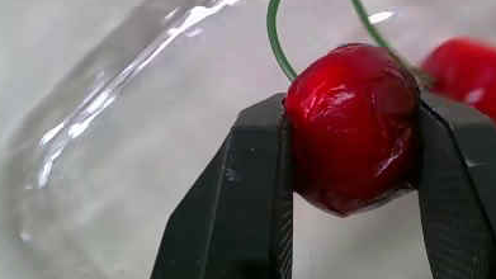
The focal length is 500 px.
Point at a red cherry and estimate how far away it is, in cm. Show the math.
Location: (350, 105)
Edge pixels: (346, 46), (364, 208)
Apparent size = √((364 − 346)² + (208 − 46)²) = 163 px
Actual size ≈ 2.9 cm
Depth = focal length × actual size ÷ apparent size = 500 × 2.9 ÷ 163 = 8.9 cm
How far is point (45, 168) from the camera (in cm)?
14.7
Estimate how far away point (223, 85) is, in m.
0.149
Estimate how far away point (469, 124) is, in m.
0.076
